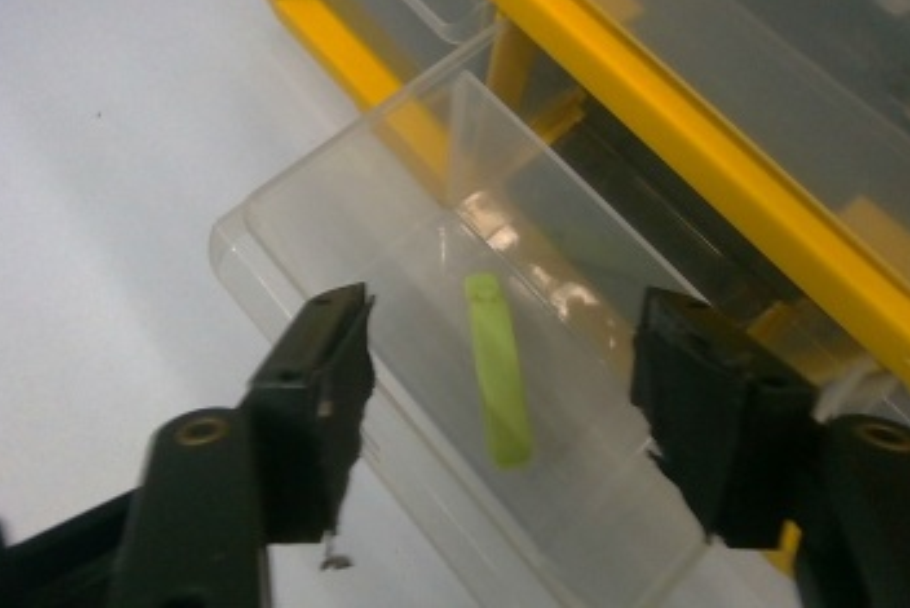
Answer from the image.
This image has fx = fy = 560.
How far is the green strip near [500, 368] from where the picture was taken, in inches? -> Roughly 7.4 inches
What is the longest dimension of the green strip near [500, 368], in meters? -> Roughly 0.067 meters
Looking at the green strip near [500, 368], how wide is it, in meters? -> Roughly 0.015 meters
